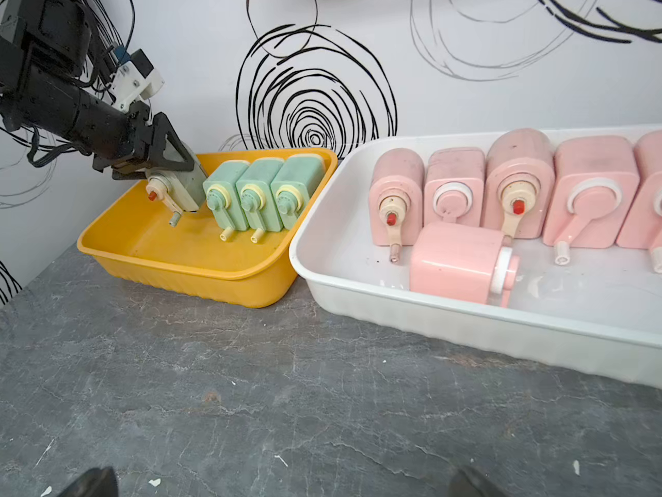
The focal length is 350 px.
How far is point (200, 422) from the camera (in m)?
0.333
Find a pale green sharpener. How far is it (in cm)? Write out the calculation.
Location: (296, 181)
Edges: (278, 211), (312, 153)
Span in pixels = √((312 - 278)² + (211 - 153)²) = 67 px
Real span ≈ 8.6 cm
Distance = focal length · real span / span in pixels = 350 · 8.6 / 67 = 44.9 cm
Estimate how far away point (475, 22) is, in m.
0.441
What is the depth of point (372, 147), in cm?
44.9
